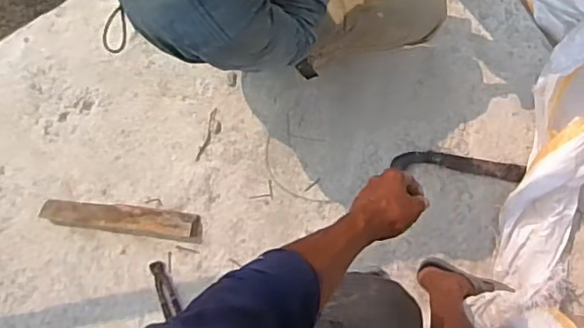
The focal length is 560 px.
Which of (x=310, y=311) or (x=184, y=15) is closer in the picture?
(x=310, y=311)

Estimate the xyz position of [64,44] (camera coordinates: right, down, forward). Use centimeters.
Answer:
(-62.8, -34.5, 169.8)

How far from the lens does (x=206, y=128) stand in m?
1.564

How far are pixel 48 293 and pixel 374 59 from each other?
3.475 ft

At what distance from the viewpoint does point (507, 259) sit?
1.343 m

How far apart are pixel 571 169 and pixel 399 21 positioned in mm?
541

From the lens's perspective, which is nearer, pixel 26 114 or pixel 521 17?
pixel 521 17

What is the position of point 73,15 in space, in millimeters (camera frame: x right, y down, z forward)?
(-612, -435, 1717)

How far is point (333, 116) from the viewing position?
58.66 inches

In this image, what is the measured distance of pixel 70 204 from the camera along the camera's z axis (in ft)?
5.319

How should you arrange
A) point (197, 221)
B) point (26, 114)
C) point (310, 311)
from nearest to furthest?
1. point (310, 311)
2. point (197, 221)
3. point (26, 114)

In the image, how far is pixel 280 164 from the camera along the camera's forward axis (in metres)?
1.525

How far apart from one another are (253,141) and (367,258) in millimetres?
431

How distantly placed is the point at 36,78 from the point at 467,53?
3.906ft

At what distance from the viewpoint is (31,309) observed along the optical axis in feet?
5.415

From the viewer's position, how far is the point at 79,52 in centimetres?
169.8

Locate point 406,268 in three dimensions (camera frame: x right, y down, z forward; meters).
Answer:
(0.297, 0.267, 1.444)

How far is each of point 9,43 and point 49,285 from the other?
0.682 metres

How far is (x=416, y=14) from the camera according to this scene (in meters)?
1.181

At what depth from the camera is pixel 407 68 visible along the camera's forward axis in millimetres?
1437

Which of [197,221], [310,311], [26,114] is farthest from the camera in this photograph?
[26,114]

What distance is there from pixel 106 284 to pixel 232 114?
0.550 meters

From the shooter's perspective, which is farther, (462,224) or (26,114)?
(26,114)
